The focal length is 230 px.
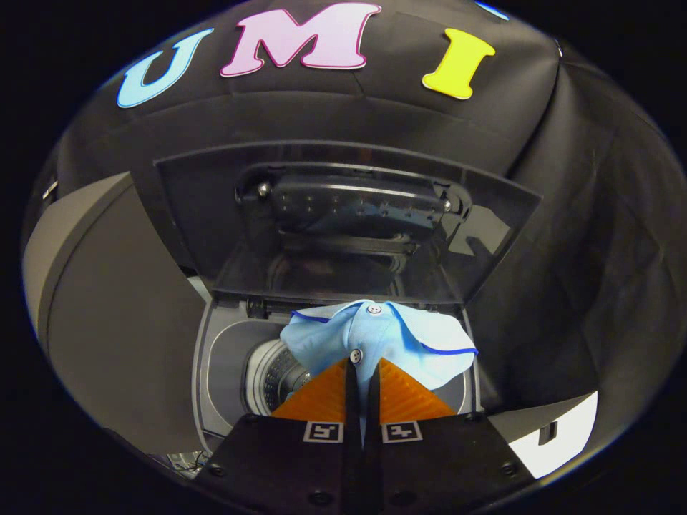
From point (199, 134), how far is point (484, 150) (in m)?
0.82

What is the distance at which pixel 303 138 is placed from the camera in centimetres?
53.2

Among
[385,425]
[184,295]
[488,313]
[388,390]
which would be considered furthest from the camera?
[488,313]

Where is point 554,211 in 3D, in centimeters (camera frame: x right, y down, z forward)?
(60.6, -16.7, 46.4)

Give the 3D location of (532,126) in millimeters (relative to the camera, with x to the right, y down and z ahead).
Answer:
(566, -486, 430)

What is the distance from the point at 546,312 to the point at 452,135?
0.68m

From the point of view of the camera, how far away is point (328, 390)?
9.8 centimetres

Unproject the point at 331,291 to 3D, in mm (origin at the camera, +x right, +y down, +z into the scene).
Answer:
(-15, 48, 289)

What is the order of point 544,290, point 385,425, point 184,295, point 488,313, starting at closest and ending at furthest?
point 385,425
point 184,295
point 544,290
point 488,313

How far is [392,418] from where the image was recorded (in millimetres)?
70

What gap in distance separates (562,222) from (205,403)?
91.1 centimetres

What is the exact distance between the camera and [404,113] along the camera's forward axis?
18.75 inches

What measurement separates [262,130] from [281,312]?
1.688 ft

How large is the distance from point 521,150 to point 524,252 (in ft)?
1.29

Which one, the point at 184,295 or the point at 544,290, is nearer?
the point at 184,295

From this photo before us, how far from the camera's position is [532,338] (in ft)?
1.83

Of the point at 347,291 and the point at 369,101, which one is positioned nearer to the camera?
the point at 347,291

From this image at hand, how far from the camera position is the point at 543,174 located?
463 mm

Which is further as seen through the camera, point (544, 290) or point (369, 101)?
point (544, 290)

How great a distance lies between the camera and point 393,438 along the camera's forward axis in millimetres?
52

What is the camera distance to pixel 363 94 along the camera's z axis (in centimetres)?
43.2

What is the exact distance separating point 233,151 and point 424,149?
1.890 ft

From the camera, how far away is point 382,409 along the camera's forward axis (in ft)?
0.26
